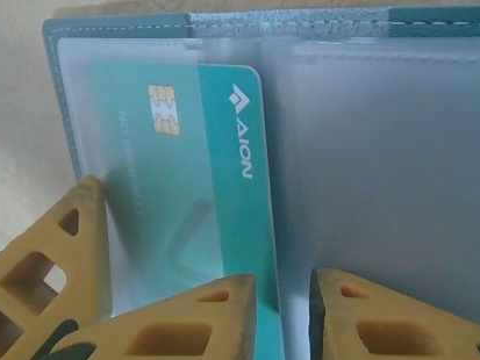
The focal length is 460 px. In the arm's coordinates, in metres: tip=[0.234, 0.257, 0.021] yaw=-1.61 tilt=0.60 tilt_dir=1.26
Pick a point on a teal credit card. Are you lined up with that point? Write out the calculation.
Teal credit card: at (181, 124)
Spot straight below the gripper: (297, 281)
Offset right in the image ~ -0.028 m
Offset up in the image ~ 0.031 m
Image right, in the arm's axes = (cos(yaw), sin(yaw)) = (cos(-1.61), sin(-1.61)) = (-0.039, -0.999)
Image up, in the arm's axes = (-sin(yaw), cos(yaw)) = (0.999, -0.039)
Move = offset right * image right + offset up * image up = -0.028 * (-0.039, -0.999) + 0.031 * (0.999, -0.039) = (0.032, 0.027) m
Goal = tip + move = (0.234, 0.257) + (0.032, 0.027) = (0.266, 0.284) m
Distance to move = sqrt(0.032**2 + 0.027**2) = 0.042 m
Lined up (within 0.02 m)? 0.042 >= 0.02, so no
